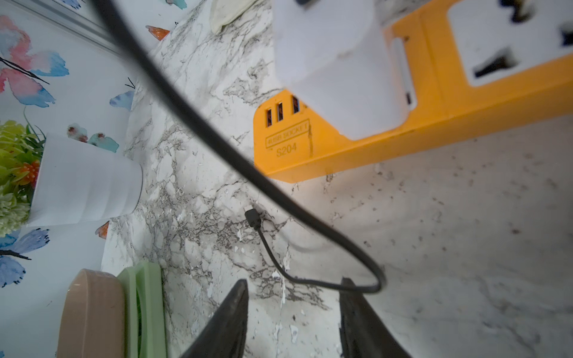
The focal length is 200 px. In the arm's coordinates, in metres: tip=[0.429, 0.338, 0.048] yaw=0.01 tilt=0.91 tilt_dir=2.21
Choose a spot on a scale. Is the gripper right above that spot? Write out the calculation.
Scale: at (145, 310)
Where the gripper would land: (325, 277)
Gap right in the picture ~ -0.215 m
Gap up in the picture ~ -0.057 m
Picture right, in the arm's axes = (cos(yaw), sin(yaw)) = (cos(0.01), sin(0.01)) = (1.000, 0.010)
Picture up, in the arm's axes = (-sin(yaw), cos(yaw)) = (-0.010, 1.000)
Move = gap right * picture right + gap up * picture up = -0.215 * (1.000, 0.010) + (-0.057) * (-0.010, 1.000) = (-0.214, -0.059) m
New position = tip + move = (0.429, 0.338) + (-0.214, -0.059) = (0.215, 0.279) m
Distance to move = sqrt((-0.214)**2 + (-0.059)**2) = 0.222 m
Lined up (within 0.02 m)? 0.222 >= 0.02, so no
